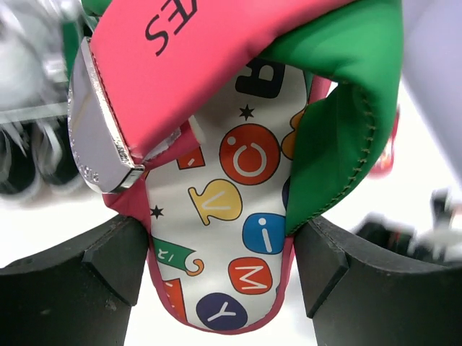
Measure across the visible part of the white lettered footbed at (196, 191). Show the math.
Real size ≈ 6.0 cm
Opposite edges: (146, 186), (286, 200)
Size in pixels = √((286 − 146)² + (200 − 186)²) = 141 px
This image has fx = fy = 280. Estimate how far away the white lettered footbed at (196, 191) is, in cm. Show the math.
Depth = focal length × real size ÷ size in pixels = 280 × 6.0 ÷ 141 = 11.9 cm
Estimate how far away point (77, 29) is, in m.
0.332
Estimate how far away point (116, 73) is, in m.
0.077
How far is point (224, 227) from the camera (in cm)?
12.3
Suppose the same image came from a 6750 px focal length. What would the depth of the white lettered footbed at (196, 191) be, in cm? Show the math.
Depth = focal length × real size ÷ size in pixels = 6750 × 6.0 ÷ 141 = 287.2 cm
